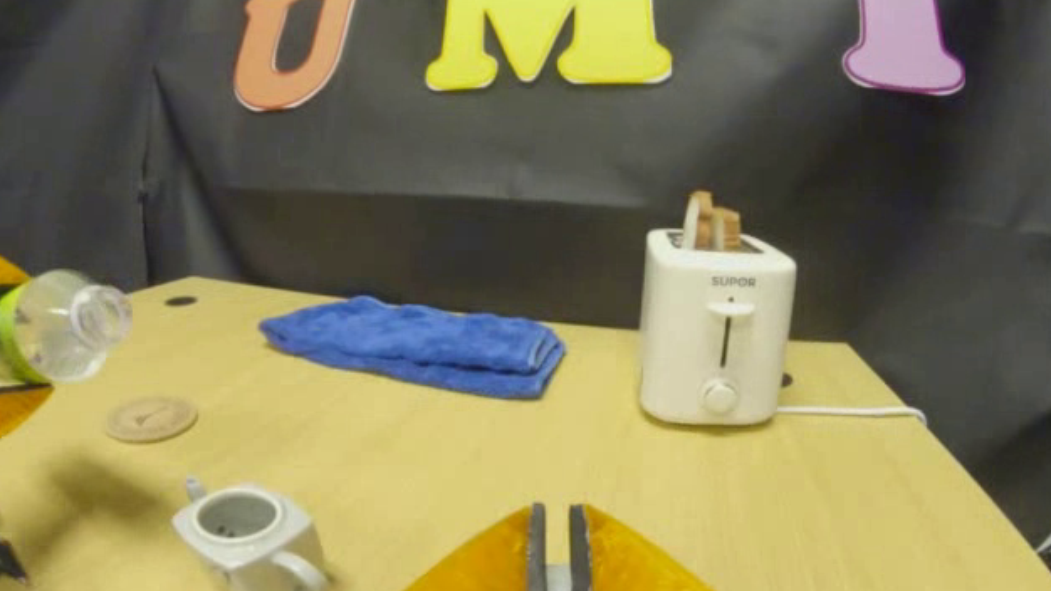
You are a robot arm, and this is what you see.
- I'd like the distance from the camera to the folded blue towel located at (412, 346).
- The depth is 0.549 m.
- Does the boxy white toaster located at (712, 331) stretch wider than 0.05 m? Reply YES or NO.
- YES
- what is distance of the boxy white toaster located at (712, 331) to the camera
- Estimated at 0.408 m.
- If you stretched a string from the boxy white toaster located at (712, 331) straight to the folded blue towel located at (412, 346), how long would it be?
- roughly 0.317 m
